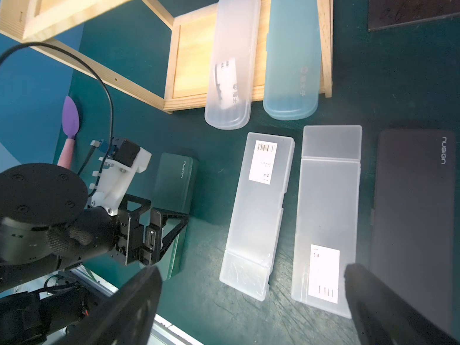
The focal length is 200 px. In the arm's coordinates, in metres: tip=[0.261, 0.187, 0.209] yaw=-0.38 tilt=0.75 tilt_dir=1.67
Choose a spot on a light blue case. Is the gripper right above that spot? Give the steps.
Light blue case: at (294, 38)
Spot straight below the gripper: (302, 237)
Gap right in the image ≈ 0.003 m
Gap up in the image ≈ 0.251 m
Image right, in the arm's axes = (cos(yaw), sin(yaw)) = (cos(-0.38), sin(-0.38)) = (0.929, -0.371)
Image up, in the arm's axes = (-sin(yaw), cos(yaw)) = (0.371, 0.929)
Move = gap right * image right + gap up * image up = 0.003 * (0.929, -0.371) + 0.251 * (0.371, 0.929) = (0.096, 0.232) m
Goal = tip + move = (0.261, 0.187) + (0.096, 0.232) = (0.357, 0.419) m
Distance to move = sqrt(0.096^2 + 0.232^2) = 0.251 m
Lined up (within 0.02 m)? 0.251 >= 0.02, so no
